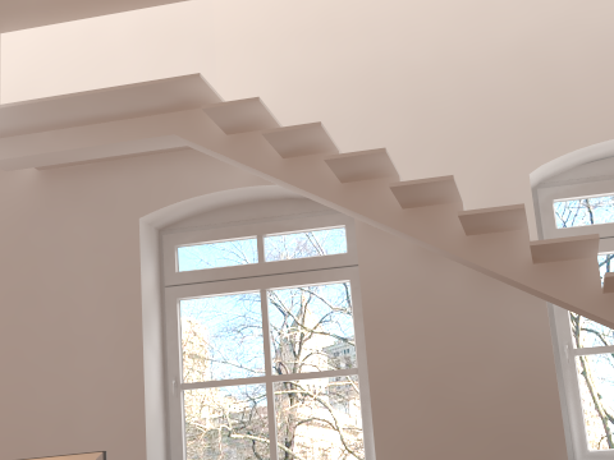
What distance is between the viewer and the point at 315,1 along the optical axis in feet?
22.5

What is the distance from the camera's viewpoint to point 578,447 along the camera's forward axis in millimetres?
6305

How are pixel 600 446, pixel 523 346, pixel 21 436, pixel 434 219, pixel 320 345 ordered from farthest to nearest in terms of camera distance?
pixel 320 345 > pixel 600 446 > pixel 21 436 > pixel 523 346 > pixel 434 219

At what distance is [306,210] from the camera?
22.8ft

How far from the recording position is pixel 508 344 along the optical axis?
617 cm

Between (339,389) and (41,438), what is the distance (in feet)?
8.34

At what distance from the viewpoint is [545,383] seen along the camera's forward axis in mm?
6088

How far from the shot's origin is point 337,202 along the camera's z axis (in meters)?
5.84

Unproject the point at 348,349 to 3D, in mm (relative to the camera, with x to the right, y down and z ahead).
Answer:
(303, 880, 8488)

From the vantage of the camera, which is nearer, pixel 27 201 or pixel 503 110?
pixel 503 110

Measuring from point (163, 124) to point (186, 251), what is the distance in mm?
2881

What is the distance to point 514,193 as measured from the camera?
634 cm

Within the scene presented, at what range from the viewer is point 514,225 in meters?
5.51

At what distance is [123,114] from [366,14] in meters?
1.64

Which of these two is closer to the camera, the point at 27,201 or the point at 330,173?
the point at 330,173

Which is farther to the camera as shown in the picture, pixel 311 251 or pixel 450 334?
pixel 311 251

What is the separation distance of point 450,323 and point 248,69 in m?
1.96

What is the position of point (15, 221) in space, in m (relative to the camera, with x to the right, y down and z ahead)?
(-1.81, -0.05, 6.97)

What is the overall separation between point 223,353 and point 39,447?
7.51ft

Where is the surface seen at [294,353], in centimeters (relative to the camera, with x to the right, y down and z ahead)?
(-9, 92, 858)

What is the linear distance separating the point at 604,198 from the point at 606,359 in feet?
3.78

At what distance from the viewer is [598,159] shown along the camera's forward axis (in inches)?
260

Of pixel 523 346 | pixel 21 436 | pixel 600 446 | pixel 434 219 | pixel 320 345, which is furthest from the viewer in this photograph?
pixel 320 345
